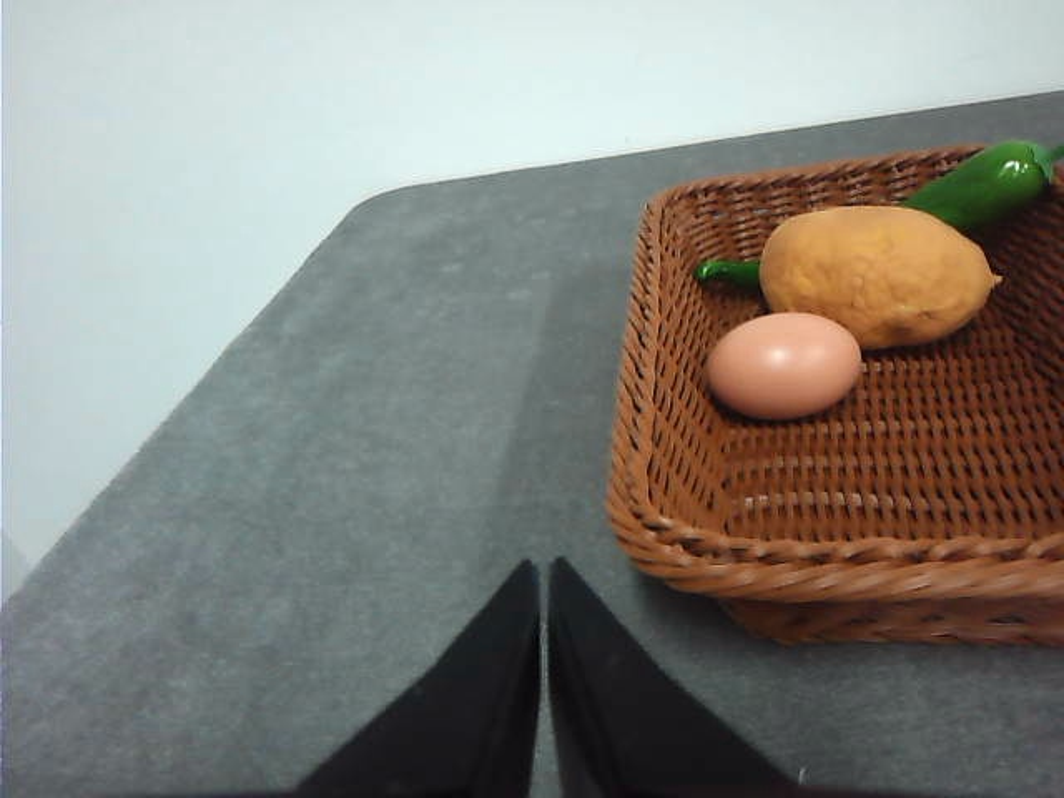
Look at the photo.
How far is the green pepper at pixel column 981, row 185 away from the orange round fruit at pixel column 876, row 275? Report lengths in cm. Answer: 9
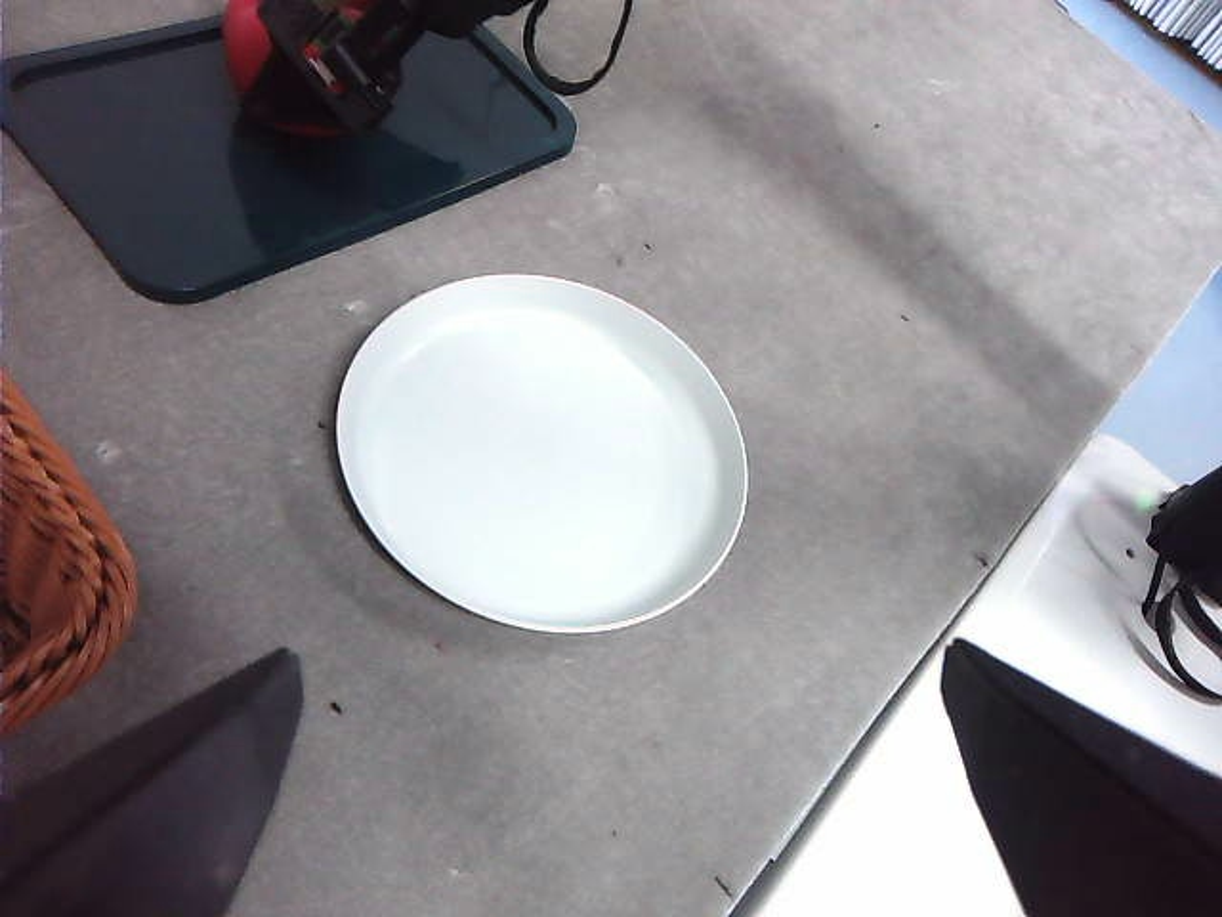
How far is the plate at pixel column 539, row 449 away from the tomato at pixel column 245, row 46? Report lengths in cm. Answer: 24
